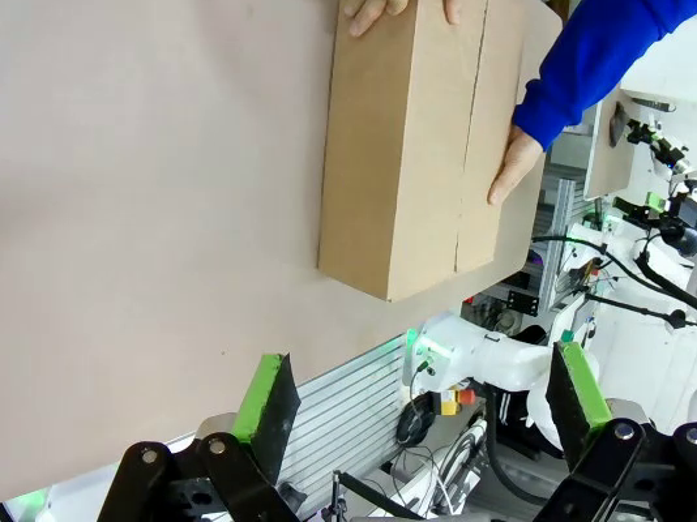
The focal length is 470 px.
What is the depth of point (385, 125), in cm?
44.4
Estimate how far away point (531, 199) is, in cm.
103.3
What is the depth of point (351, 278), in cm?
49.8
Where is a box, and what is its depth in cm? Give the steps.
Location: (426, 88)
Endpoints: (375, 295), (446, 18)
Span in pixels = √((446 - 375)² + (295 - 18)²) = 286 px
Actual span ≈ 28.8 cm
Distance = focal length × actual span / span in pixels = 470 × 28.8 / 286 = 47.3 cm
